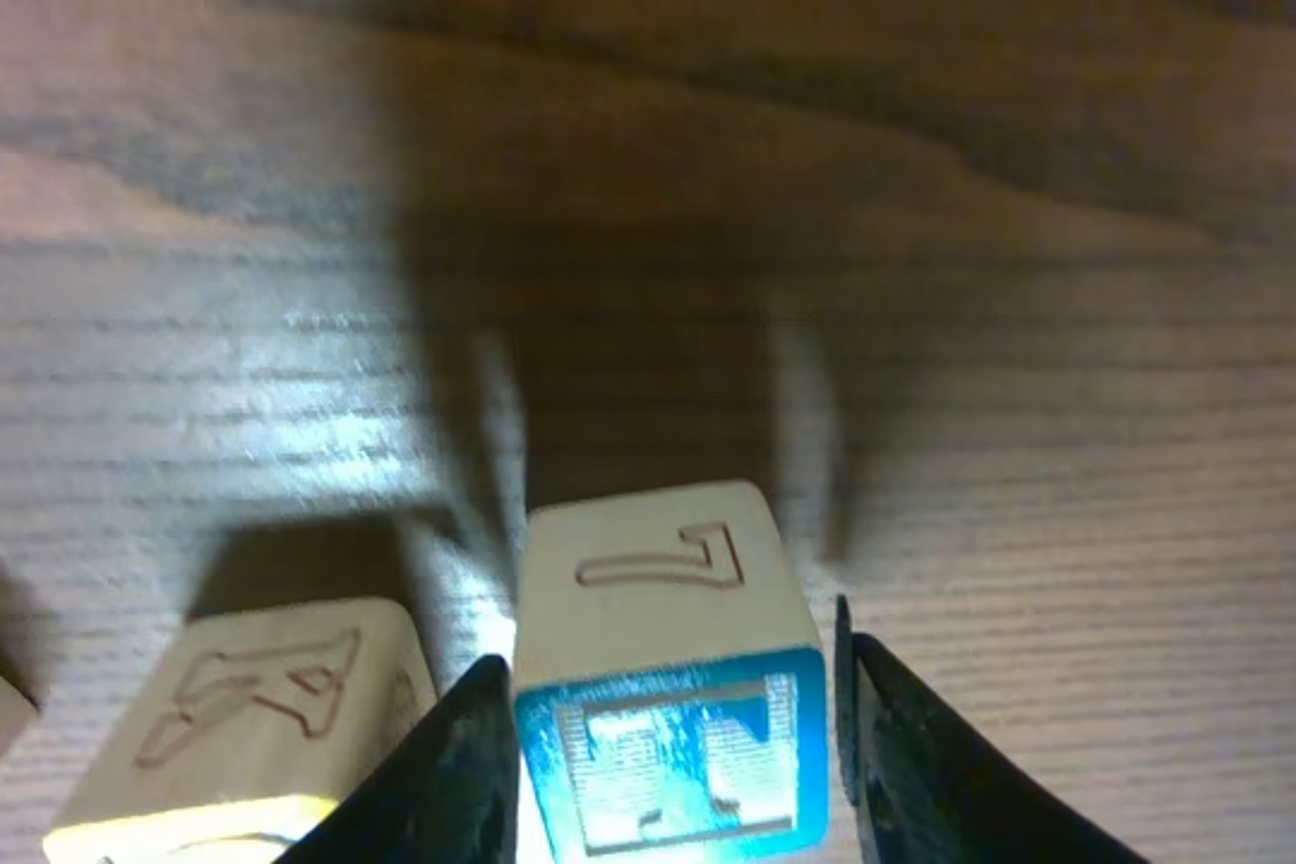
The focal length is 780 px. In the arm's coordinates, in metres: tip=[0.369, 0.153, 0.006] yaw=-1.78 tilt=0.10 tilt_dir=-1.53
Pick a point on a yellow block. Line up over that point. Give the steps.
Yellow block: at (258, 718)
Spot straight below the gripper: (655, 714)
Error right in the image: about -0.044 m
Error up in the image: about 0.007 m
Image right, in the arm's axes = (cos(yaw), sin(yaw)) = (cos(-1.78), sin(-1.78)) = (-0.208, -0.978)
Image up, in the arm's axes = (-sin(yaw), cos(yaw)) = (0.978, -0.208)
Move = error right * image right + error up * image up = -0.044 * (-0.208, -0.978) + 0.007 * (0.978, -0.208) = (0.016, 0.042) m
Target = tip + move = (0.369, 0.153) + (0.016, 0.042) = (0.385, 0.195) m
Distance to move = sqrt(0.016^2 + 0.042^2) = 0.045 m
Lined up to begin with (within 0.02 m)? 0.045 >= 0.02, so no
